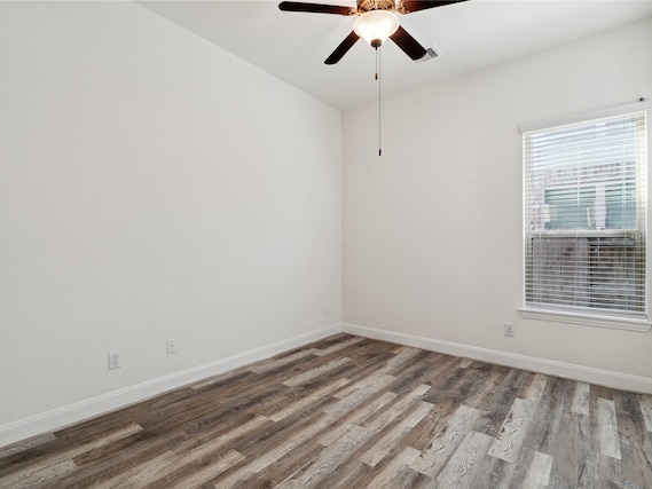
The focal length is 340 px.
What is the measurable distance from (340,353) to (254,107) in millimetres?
2728

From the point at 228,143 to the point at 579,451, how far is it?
3450mm

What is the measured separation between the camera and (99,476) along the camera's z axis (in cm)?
178

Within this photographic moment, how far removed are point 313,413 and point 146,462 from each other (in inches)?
40.8

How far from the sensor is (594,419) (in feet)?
7.57

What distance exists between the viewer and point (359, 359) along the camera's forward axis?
354 cm

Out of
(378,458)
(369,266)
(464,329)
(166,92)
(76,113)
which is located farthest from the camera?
(369,266)

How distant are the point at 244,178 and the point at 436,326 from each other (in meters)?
2.58

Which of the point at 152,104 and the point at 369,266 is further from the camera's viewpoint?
the point at 369,266

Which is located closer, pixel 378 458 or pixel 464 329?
pixel 378 458

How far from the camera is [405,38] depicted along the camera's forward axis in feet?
7.28

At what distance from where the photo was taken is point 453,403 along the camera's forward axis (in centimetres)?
255

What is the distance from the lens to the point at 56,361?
2253 millimetres

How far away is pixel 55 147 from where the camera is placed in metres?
2.24

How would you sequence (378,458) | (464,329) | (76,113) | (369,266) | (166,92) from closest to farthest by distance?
(378,458)
(76,113)
(166,92)
(464,329)
(369,266)

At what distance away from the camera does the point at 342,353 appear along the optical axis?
12.2ft

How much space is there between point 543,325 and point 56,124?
4.14 m

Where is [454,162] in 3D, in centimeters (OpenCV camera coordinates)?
(137, -88, 365)

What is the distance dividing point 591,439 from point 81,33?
13.7ft

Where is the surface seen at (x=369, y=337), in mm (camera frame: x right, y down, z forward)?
(550, 1170, 4333)

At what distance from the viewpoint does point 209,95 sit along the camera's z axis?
122 inches

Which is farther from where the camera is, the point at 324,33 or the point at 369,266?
the point at 369,266

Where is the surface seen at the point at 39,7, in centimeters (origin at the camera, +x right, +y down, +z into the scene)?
(-179, -148, 217)
